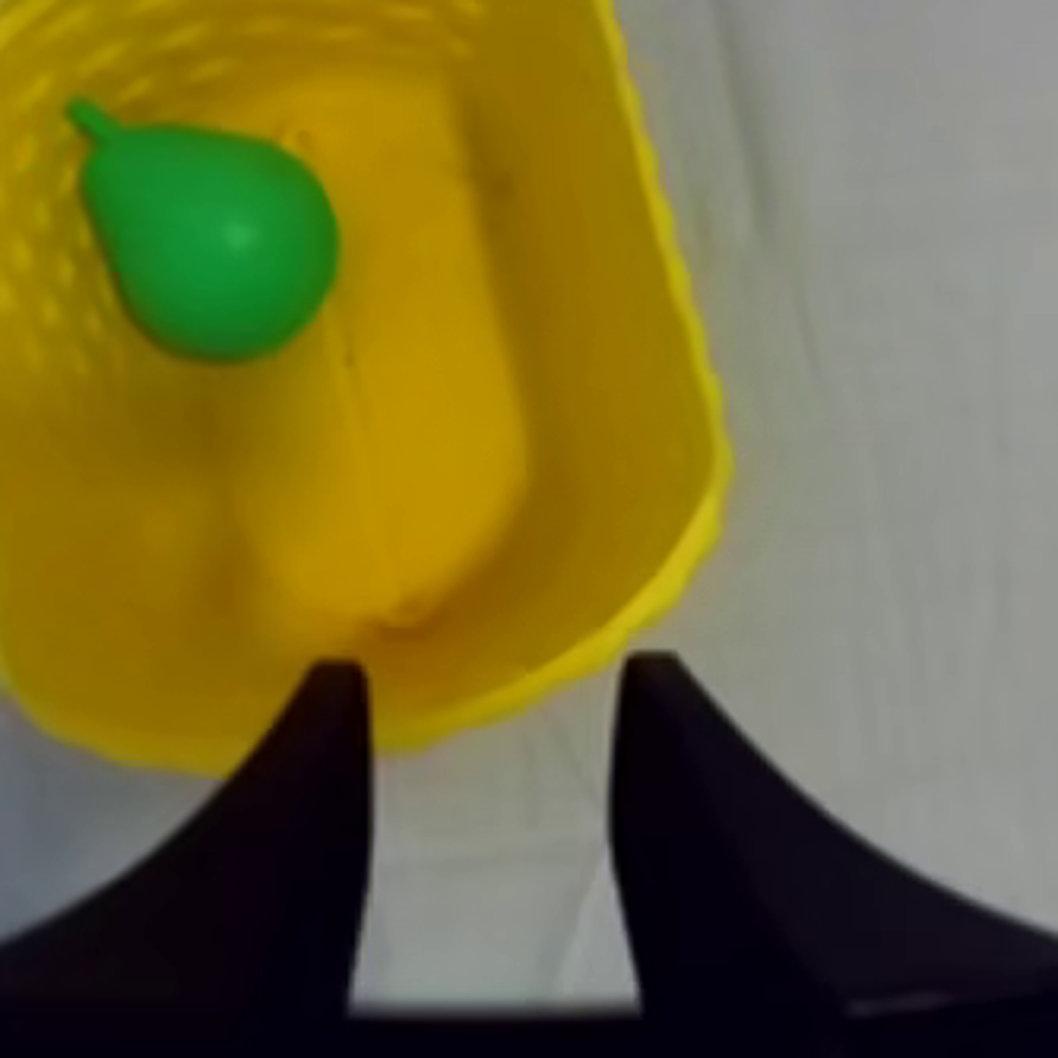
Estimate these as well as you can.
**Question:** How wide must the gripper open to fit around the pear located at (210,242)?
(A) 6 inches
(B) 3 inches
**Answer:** (B)

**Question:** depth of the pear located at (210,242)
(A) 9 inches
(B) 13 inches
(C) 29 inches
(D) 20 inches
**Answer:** (B)

